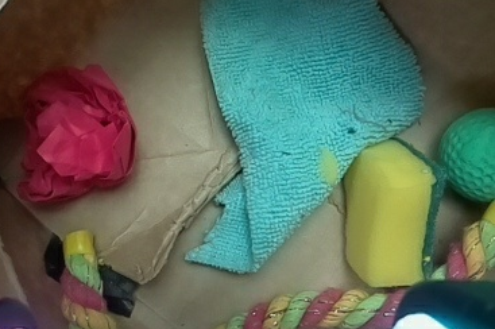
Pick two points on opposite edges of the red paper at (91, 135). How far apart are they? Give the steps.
True size ≈ 4.2 cm
Edge pixels: (26, 135), (134, 135)
Apparent size = 134 - 26 = 108 px
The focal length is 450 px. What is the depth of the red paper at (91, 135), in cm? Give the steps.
Depth = focal length × true size / apparent size = 450 × 4.2 / 108 = 17.5 cm
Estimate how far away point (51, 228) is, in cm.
20.6
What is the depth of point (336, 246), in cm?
20.7
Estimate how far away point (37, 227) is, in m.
0.20
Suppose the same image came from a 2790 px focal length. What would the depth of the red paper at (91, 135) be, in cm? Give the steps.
Depth = focal length × true size / apparent size = 2790 × 4.2 / 108 = 108.5 cm
